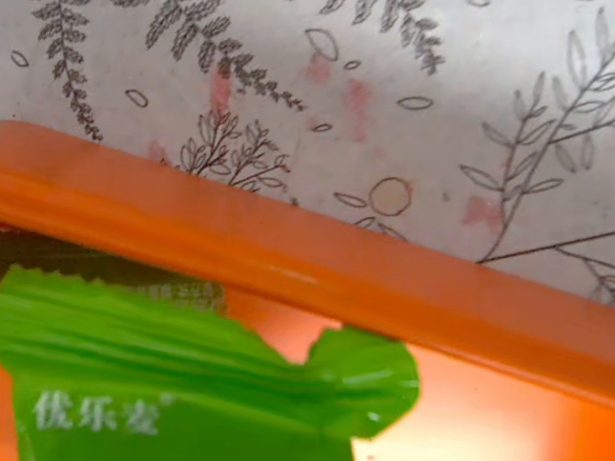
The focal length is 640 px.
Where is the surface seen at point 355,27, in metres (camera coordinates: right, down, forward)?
(0.009, -0.039, 0.133)

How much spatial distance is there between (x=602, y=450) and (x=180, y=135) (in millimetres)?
111

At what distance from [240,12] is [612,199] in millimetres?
86

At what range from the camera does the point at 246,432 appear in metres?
0.078

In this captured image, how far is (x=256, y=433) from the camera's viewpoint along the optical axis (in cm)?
7.8

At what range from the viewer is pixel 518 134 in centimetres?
14.4

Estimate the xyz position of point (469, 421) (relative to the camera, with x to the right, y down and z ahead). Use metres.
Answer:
(0.033, 0.038, 0.154)

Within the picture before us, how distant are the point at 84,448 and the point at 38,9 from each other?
3.38 inches

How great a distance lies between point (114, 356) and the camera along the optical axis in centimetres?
7.7

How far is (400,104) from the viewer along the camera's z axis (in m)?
0.138

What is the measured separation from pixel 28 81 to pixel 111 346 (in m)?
0.072

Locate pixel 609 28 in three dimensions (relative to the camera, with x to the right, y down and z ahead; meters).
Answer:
(0.059, -0.039, 0.142)

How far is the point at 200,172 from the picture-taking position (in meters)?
0.135

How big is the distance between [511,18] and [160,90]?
0.072 metres

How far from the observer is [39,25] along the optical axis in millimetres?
122

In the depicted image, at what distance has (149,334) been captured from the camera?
7.7 centimetres

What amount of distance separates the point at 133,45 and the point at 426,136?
63mm

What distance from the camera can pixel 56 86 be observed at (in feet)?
0.411
